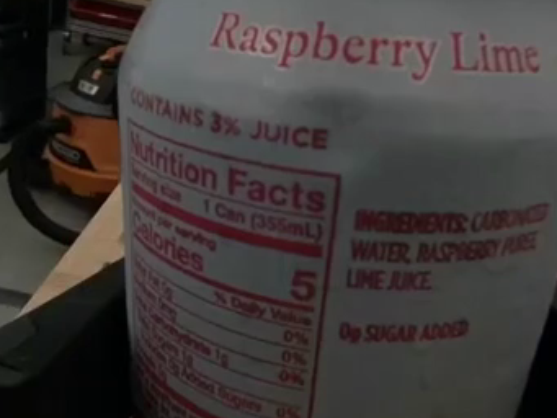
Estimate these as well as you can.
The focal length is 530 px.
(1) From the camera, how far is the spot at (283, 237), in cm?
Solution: Somewhere near 6.1 cm.
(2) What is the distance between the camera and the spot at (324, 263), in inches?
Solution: Depth: 2.4 in.
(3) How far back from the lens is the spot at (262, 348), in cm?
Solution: I'd estimate 6.8 cm.
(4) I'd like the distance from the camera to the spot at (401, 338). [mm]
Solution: 66 mm or so.
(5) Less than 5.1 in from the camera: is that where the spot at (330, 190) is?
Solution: Yes
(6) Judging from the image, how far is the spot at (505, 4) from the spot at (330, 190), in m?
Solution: Just about 0.029 m.
